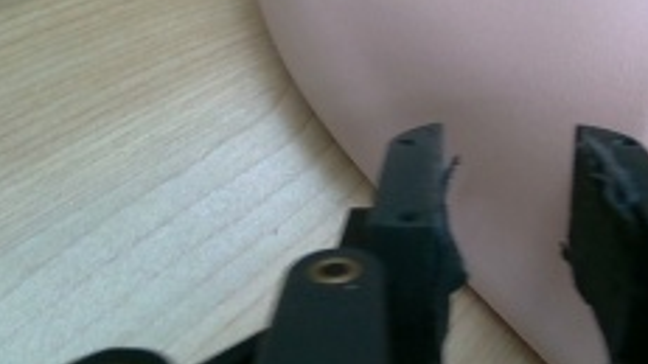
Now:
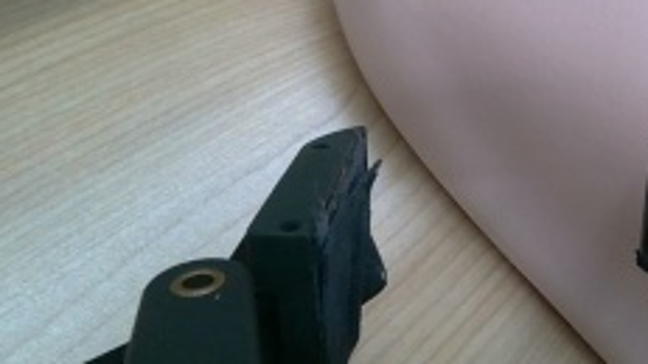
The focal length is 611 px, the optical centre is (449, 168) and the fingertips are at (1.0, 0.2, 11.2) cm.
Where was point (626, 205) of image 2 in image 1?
[557, 200]
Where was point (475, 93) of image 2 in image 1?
[401, 88]
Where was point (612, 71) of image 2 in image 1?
[542, 60]
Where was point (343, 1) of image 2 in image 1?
out of view
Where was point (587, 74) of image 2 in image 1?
[516, 64]
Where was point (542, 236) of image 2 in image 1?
[480, 240]
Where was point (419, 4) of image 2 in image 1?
out of view
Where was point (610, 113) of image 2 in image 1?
[540, 105]
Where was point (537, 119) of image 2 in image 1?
[466, 113]
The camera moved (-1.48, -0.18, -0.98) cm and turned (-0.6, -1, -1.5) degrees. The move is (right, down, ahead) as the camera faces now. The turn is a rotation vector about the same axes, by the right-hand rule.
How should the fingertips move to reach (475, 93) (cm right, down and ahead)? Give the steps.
Same point in image 1: (401, 88)
Lens distortion: small
With the camera's turn undone = (401, 88) rotated by (0.6, 1, 1.5) degrees = (414, 80)
Disparity in x = 414 - 475 = -61 px
Pixels from centre = 414 - 449 = -35 px
Depth = (focal length * move right - pixels from centre * move ahead) / disparity = (611 * (-1.48) - (-35) * (-0.98)) / (-61) = (-904.28 - 34.3) / (-61) = -938.58 / (-61) = 15.4 cm
Right of the camera = (x - centre x) * depth / focal length = (475 - 449) * 15.4 / 611 = 0.7 cm
Down from the camera = (y - centre y) * depth / focal length = (93 - 168) * 15.4 / 611 = -1.9 cm
From the fingertips = (right, down, depth) - fingertips = (0.7, -1.9, 15.4) - (1.0, 0.2, 11.2) = (-0.3, -2.1, 4.2) cm
If I closed now, would that point be between the fingertips? no
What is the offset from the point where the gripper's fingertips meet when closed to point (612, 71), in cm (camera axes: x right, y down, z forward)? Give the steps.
Same point in image 1: (542, 60)
Lens distortion: small
With the camera's turn undone = (542, 60) rotated by (0.6, 1, 1.5) degrees = (556, 56)
Disparity in x = 556 - 612 = -56 px
Pixels from centre = 556 - 449 = 107 px
Depth = (focal length * move right - pixels from centre * move ahead) / disparity = (611 * (-1.48) - 107 * (-0.98)) / (-56) = (-904.28 - (-104.86)) / (-56) = -799.42 / (-56) = 14.3 cm
Right of the camera = (x - centre x) * depth / focal length = (612 - 449) * 14.3 / 611 = 3.8 cm
Down from the camera = (y - centre y) * depth / focal length = (71 - 168) * 14.3 / 611 = -2.3 cm
From the fingertips = (right, down, depth) - fingertips = (3.8, -2.3, 14.3) - (1.0, 0.2, 11.2) = (2.8, -2.5, 3.1) cm
If I closed now, would that point be between the fingertips? no
